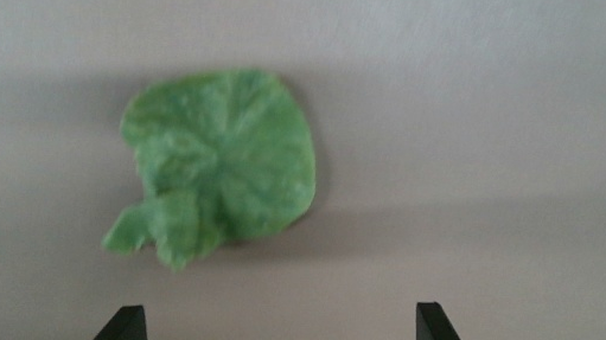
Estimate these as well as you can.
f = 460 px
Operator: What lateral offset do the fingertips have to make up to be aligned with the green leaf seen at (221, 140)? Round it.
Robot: Probably 0.04 m to the left.
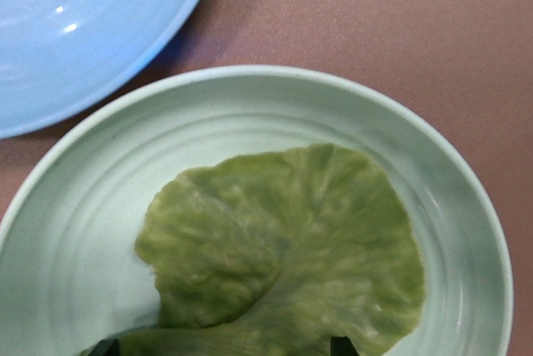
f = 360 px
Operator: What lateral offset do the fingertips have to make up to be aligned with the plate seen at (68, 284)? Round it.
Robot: Probably 0.06 m to the left.
